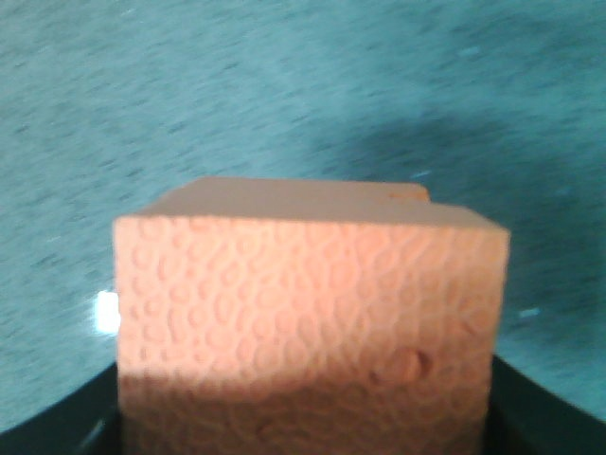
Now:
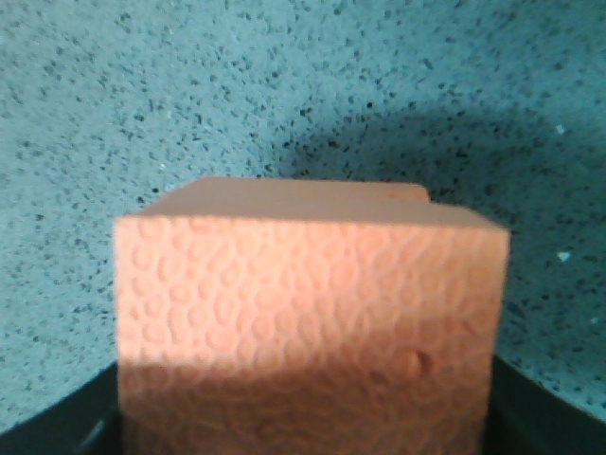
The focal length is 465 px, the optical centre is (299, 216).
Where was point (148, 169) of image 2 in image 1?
[44, 241]
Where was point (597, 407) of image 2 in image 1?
hidden
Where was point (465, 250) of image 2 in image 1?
moved
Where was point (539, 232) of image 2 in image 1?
hidden
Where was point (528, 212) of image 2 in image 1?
hidden
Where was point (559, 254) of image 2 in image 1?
hidden
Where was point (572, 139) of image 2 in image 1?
hidden
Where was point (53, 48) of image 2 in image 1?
out of view
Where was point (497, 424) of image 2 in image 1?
on the gripper
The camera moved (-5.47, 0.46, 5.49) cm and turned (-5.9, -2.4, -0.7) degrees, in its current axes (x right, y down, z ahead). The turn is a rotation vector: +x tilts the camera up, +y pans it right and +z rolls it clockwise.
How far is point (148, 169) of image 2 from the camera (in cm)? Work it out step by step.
Same point in image 1: (44, 241)
Lens distortion: small
Without the rotation = (44, 241) rotated by (5.9, 2.4, 0.7) degrees = (69, 190)
Disparity in x = 69 − 148 = -79 px
Pixels from centre = 69 − 299 = -230 px
Depth = (focal length × move right − pixels from centre × move ahead) ÷ disparity = (465 × (-5.47) − (-230) × 5.49) ÷ (-79) = (-2543.55 − (-1262.7)) ÷ (-79) = -1280.85 ÷ (-79) = 16.2 cm
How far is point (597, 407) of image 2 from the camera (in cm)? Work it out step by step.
Same point in image 1: hidden, so can't triangulate
Depth by eye ≈ 14.9 cm
